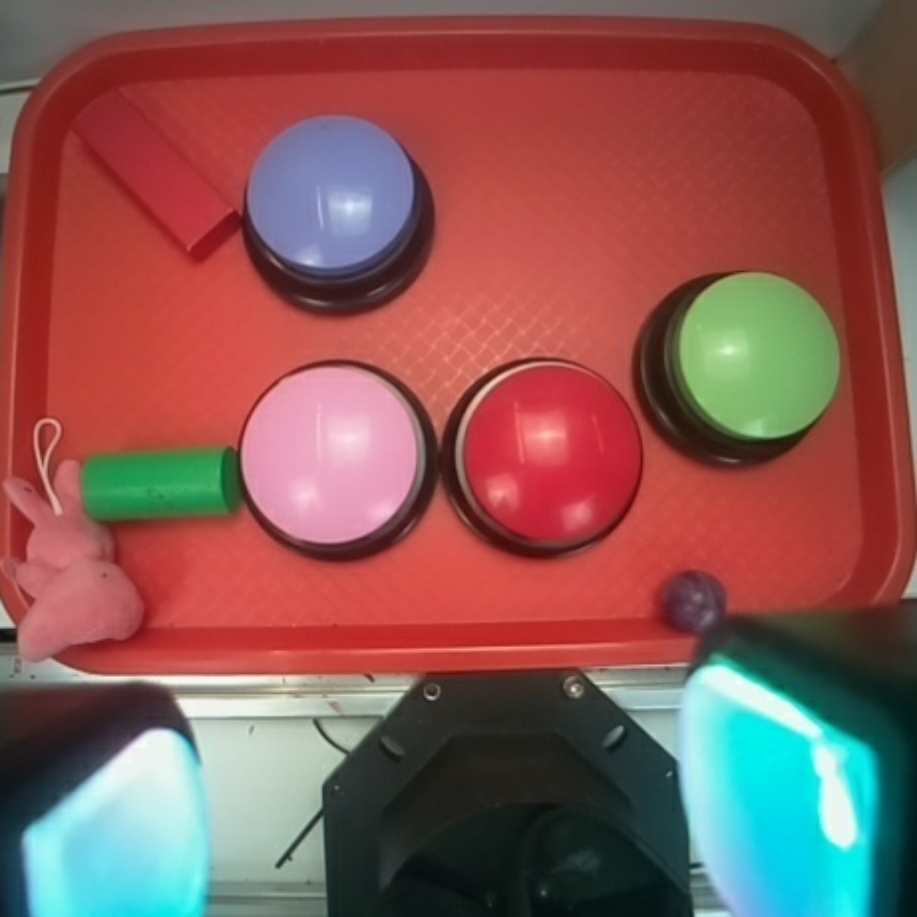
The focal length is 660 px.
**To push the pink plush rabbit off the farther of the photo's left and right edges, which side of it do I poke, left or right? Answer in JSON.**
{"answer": "left"}

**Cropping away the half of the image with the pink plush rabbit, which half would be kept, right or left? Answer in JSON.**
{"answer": "right"}

